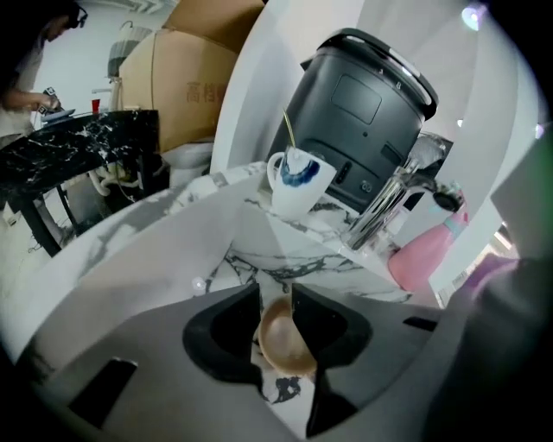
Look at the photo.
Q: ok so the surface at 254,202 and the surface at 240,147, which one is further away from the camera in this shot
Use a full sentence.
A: Of the surface at 254,202 and the surface at 240,147, the one with the larger depth is the surface at 240,147.
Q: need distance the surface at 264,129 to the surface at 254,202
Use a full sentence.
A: From the surface at 264,129 to the surface at 254,202 it is 62.5 cm.
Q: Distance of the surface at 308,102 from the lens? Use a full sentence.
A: The surface at 308,102 is at a depth of 34.3 cm.
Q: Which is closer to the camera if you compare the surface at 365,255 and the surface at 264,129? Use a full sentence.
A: Of the surface at 264,129 and the surface at 365,255, the one nearer the lens is the surface at 365,255.
